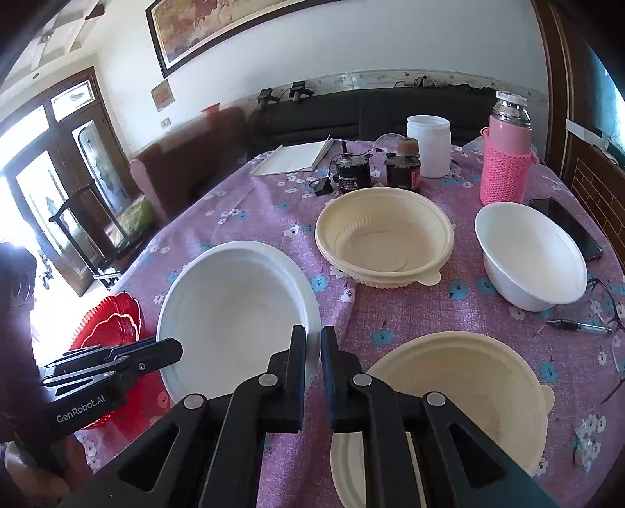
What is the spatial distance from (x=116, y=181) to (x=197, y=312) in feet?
11.179

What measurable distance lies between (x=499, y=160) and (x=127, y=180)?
3.610 m

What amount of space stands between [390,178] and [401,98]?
1144 mm

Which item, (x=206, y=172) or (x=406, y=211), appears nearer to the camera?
(x=406, y=211)

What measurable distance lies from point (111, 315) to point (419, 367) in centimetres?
38.2

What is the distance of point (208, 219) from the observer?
44.1 cm

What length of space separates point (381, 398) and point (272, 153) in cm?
68.7

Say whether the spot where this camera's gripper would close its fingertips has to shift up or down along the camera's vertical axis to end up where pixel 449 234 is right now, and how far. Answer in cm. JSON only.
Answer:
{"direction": "up", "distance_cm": 7.2}

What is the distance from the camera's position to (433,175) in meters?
0.371

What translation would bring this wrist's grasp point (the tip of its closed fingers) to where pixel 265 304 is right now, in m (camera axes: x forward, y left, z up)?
(0.038, 0.031, 0.012)

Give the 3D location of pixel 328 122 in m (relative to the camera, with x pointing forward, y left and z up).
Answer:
(1.250, -0.122, 0.890)

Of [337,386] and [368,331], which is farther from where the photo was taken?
[368,331]

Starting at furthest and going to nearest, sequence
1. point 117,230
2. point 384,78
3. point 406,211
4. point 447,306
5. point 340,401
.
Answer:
point 117,230
point 384,78
point 406,211
point 447,306
point 340,401

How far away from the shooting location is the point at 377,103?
109.4 centimetres

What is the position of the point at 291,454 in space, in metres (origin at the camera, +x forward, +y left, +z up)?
(0.137, 0.013, -0.135)

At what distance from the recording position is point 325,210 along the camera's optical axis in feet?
0.864

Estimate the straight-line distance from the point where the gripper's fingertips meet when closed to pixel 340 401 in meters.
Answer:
0.059

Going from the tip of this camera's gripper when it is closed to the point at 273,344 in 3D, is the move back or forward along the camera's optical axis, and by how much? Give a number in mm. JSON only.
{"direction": "forward", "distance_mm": 29}

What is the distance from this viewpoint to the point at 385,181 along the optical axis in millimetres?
383

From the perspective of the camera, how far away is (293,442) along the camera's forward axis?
0.145 metres

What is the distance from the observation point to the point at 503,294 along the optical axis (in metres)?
0.177

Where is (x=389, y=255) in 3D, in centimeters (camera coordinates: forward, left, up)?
(26.3, -9.2, 1.6)

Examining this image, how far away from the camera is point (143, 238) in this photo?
3.886 ft

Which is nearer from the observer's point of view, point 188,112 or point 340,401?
point 340,401

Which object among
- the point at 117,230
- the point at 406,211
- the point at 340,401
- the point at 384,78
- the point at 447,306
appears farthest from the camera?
the point at 117,230

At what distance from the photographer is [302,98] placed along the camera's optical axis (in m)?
1.301

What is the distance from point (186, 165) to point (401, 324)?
1.497 meters
